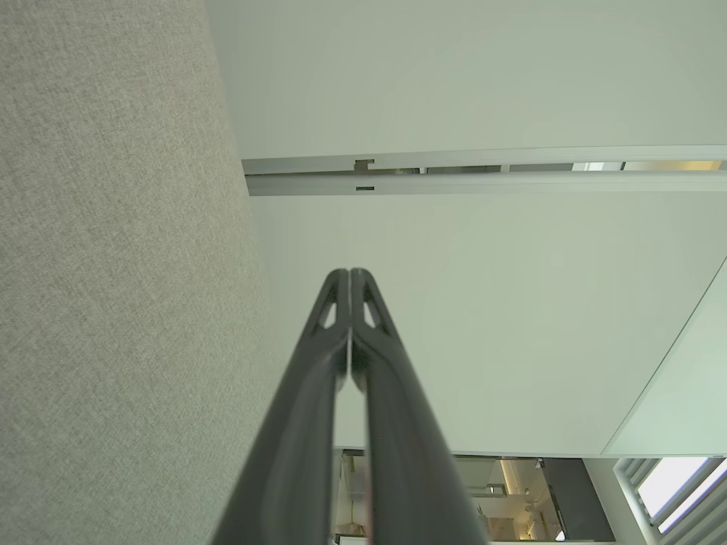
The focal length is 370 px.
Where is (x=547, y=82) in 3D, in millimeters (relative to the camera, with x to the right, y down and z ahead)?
(293, -303, 589)

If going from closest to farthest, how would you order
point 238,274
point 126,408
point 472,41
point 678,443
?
point 126,408
point 238,274
point 472,41
point 678,443

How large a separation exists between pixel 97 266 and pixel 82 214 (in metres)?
0.03

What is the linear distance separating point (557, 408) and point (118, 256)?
1.13m

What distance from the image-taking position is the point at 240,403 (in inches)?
13.38

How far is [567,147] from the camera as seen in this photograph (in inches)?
25.41

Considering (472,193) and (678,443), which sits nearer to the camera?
(472,193)

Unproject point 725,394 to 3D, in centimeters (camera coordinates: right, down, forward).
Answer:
(91.8, 31.0, 95.7)

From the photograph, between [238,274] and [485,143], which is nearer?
[238,274]

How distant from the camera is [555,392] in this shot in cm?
98.8

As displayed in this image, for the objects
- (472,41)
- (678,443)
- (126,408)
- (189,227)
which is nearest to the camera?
(126,408)

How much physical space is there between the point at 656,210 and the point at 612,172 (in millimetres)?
121

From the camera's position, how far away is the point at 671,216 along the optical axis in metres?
0.71

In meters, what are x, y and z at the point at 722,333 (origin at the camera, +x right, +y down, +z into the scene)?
(0.807, 0.138, 0.853)

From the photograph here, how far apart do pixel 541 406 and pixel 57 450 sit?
1.10m

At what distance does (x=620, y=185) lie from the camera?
681mm

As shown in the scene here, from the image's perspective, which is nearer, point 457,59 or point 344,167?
point 457,59

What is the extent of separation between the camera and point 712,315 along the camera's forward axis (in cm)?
82.9

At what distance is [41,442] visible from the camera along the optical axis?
14.2 centimetres

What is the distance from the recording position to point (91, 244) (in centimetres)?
16.5

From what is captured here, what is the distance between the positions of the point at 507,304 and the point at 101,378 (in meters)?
0.80

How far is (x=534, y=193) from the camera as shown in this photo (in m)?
0.69

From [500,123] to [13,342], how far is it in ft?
2.19
